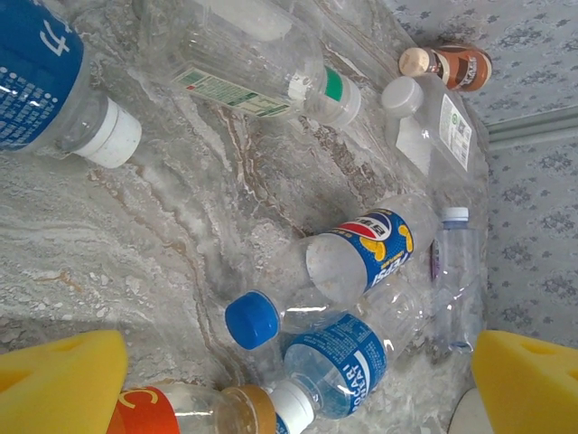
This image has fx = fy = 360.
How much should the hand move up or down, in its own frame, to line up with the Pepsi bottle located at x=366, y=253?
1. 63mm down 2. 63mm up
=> 1
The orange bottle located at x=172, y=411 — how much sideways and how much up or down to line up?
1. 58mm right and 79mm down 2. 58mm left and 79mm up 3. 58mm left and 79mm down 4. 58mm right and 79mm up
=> 3
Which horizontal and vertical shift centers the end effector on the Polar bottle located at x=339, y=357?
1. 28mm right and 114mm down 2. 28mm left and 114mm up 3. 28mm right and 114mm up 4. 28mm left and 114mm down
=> 1
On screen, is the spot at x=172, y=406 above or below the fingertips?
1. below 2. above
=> 1
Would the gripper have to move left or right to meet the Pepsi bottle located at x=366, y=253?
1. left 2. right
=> 2
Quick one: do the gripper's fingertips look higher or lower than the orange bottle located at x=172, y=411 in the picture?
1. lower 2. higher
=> 2
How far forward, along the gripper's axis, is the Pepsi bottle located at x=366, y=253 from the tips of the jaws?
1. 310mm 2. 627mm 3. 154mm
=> 3
